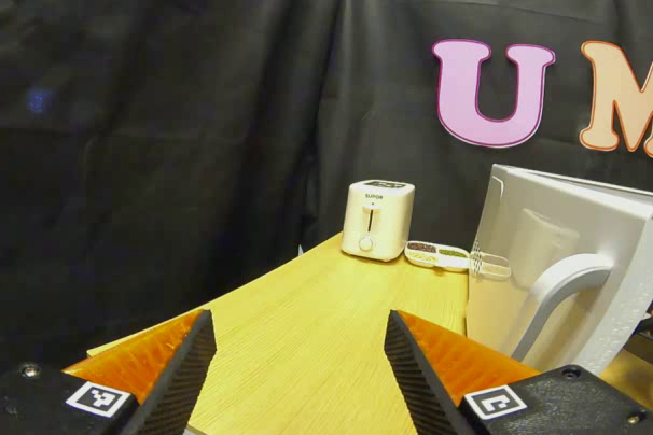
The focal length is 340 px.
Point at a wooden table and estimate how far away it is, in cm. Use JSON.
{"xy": [302, 401], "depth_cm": 23.8}
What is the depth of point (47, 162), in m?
0.38
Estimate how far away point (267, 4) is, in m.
0.70
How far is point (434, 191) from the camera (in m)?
0.84
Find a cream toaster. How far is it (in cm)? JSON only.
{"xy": [377, 220], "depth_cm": 64.0}
